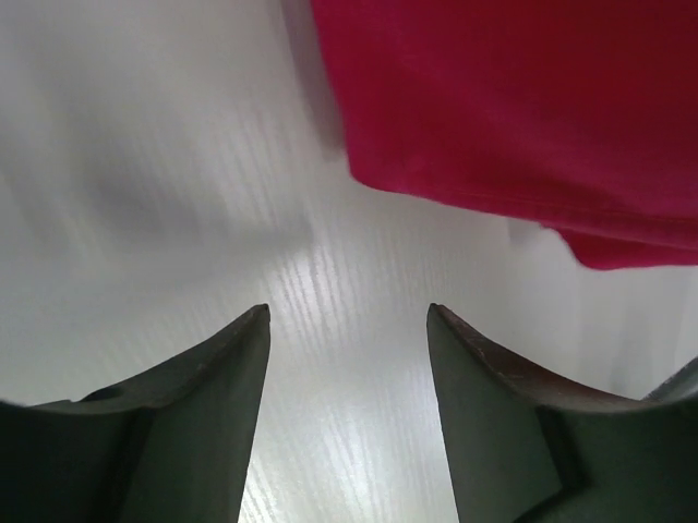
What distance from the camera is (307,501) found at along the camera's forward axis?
0.683ft

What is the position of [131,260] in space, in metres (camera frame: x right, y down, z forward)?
(-0.074, -0.001, 0.141)

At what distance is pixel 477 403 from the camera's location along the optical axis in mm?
91

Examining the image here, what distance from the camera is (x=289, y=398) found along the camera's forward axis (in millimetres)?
187

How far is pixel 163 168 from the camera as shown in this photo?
13.9 centimetres

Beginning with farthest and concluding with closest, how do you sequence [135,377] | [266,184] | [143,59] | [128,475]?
1. [266,184]
2. [143,59]
3. [135,377]
4. [128,475]

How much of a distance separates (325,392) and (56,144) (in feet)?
0.465

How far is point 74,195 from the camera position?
12.9 centimetres

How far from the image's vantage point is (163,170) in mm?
139

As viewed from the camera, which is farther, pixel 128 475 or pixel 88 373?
pixel 88 373

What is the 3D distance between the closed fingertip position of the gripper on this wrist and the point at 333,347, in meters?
0.046

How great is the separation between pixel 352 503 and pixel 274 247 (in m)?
0.152

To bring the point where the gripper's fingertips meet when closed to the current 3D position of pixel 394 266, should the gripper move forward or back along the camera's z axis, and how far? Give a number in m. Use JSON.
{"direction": "forward", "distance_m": 0.045}

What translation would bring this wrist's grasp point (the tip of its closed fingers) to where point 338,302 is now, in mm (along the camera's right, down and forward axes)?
(-3, -1, 36)

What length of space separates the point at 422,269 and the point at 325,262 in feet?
0.172

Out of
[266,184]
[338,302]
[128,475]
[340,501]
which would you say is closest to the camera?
[128,475]

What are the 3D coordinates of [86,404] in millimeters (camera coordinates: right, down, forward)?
(-41, 22, 65)

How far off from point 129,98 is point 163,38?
0.021m

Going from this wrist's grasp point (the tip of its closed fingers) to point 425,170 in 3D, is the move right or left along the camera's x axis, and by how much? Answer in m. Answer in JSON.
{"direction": "right", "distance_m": 0.032}

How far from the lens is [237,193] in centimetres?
15.2

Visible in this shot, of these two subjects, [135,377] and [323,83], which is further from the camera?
[323,83]

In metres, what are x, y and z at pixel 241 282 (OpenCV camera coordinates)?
(-0.041, 0.007, 0.162)

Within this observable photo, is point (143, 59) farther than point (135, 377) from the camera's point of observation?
Yes

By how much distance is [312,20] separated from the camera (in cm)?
14.9

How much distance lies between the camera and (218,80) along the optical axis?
0.139 m

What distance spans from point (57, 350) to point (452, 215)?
0.553 feet

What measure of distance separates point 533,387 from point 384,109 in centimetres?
11.7
